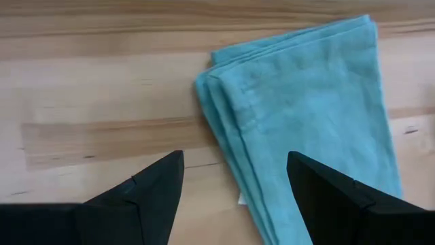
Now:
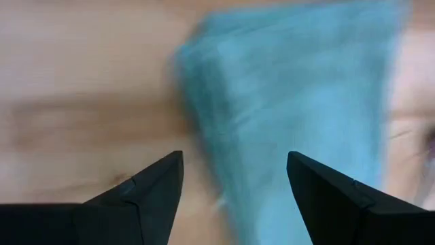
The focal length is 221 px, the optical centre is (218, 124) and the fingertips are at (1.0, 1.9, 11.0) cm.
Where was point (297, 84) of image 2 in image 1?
[296, 94]
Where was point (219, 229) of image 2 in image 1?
[242, 229]
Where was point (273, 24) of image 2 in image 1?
[269, 48]
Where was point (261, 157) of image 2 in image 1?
[272, 161]
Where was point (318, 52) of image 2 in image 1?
[310, 67]
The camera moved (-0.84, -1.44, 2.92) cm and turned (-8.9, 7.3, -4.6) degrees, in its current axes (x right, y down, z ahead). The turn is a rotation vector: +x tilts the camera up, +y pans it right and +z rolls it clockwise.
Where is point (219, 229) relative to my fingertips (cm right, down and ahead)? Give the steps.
Match in image 1: (242, 229)
Lens distortion: small
With the camera's turn undone = (242, 229) rotated by (8.9, -7.3, 4.6) degrees = (207, 190)
Parallax in y = 190 - 229 = -39 px
Pixels from centre = 190 - 124 = 66 px
Depth = (focal length * move down - pixels from centre * move ahead) / parallax = (221 * (-1.44) - 66 * 2.92) / (-39) = (-318.24 - 192.72) / (-39) = -510.96 / (-39) = 13.1 cm
Right of the camera = (x - centre x) * depth / focal length = (219 - 218) * 13.1 / 221 = 0.1 cm
Down from the camera = (y - centre y) * depth / focal length = (229 - 124) * 13.1 / 221 = 6.2 cm
Offset = (right, down, depth) - fingertips = (0.1, 6.2, 13.1) - (1.0, 1.9, 11.0) = (-0.9, 4.3, 2.1) cm
Between the fingers? no
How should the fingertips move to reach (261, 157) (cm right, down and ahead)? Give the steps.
Match in image 1: (272, 161)
Lens distortion: small
With the camera's turn undone = (272, 161) rotated by (8.9, -7.3, 4.6) degrees = (241, 129)
Parallax in y = 129 - 157 = -28 px
Pixels from centre = 129 - 124 = 5 px
Depth = (focal length * move down - pixels from centre * move ahead) / parallax = (221 * (-1.44) - 5 * 2.92) / (-28) = (-318.24 - 14.6) / (-28) = -332.84 / (-28) = 11.9 cm
Right of the camera = (x - centre x) * depth / focal length = (261 - 218) * 11.9 / 221 = 2.3 cm
Down from the camera = (y - centre y) * depth / focal length = (157 - 124) * 11.9 / 221 = 1.8 cm
Offset = (right, down, depth) - fingertips = (2.3, 1.8, 11.9) - (1.0, 1.9, 11.0) = (1.3, -0.1, 0.9) cm
Between the fingers? maybe
